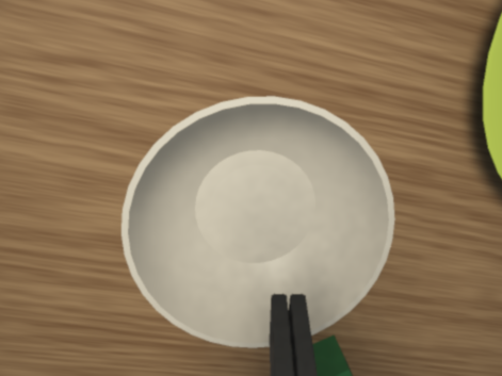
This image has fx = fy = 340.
Euclidean distance, fingertips → the bowl at x=257, y=218? Use cm. Return JSON.
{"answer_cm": 10}
Project the fingertip-to-spot at pixel x=453, y=74 vector onto the approach axis: how long is it? Use cm. Return JSON.
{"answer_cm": 13}
Which way is the spot at pixel x=208, y=280 from the gripper, left or right? Return JSON.
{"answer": "left"}
